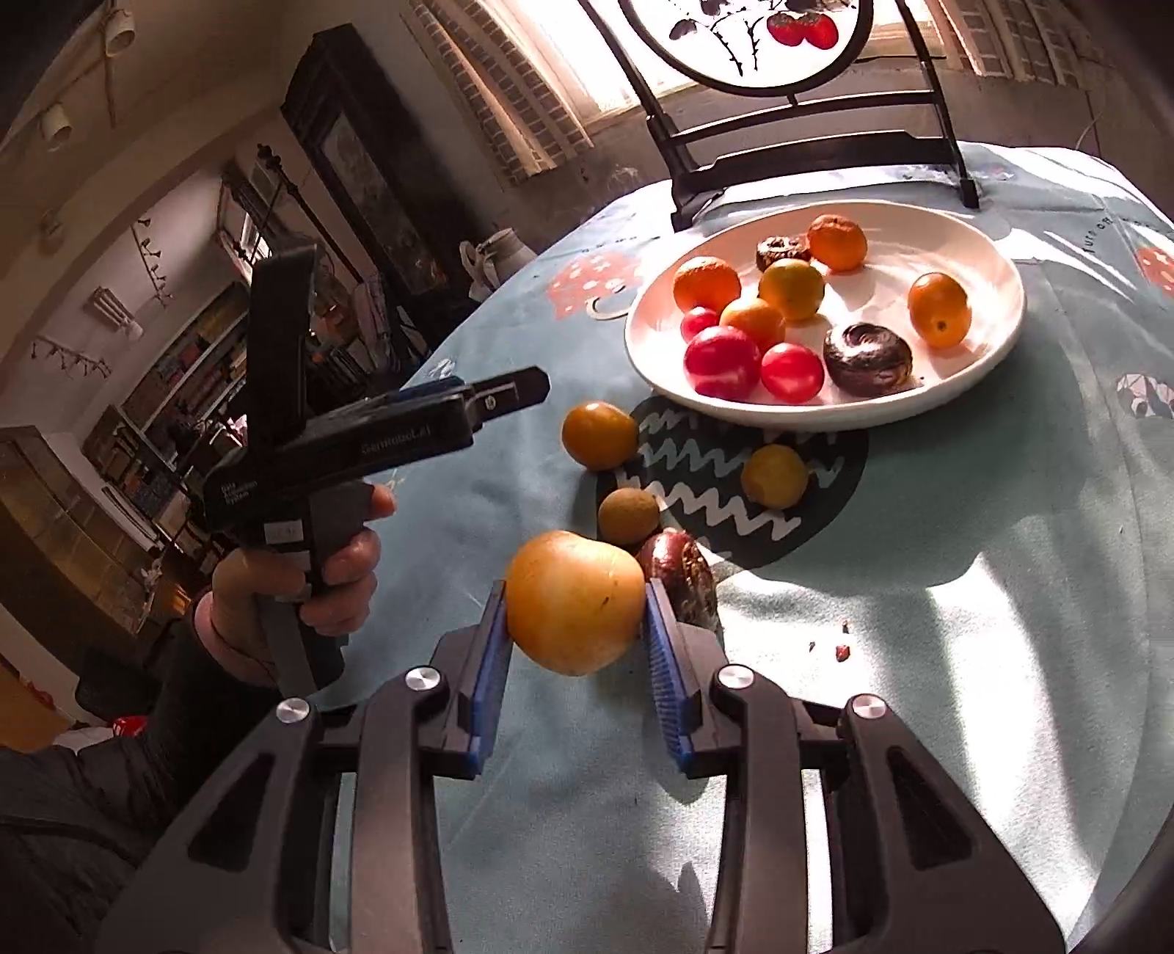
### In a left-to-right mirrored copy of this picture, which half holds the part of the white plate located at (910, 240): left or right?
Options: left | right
left

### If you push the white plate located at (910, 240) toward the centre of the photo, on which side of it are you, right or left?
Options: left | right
right

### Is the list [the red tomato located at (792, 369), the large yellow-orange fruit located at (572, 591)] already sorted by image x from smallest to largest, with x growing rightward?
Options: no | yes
no

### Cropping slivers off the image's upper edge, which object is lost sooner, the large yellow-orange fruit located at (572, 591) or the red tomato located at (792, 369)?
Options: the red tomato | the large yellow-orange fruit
the red tomato

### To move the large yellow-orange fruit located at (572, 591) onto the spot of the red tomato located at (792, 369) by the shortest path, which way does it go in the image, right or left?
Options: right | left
right

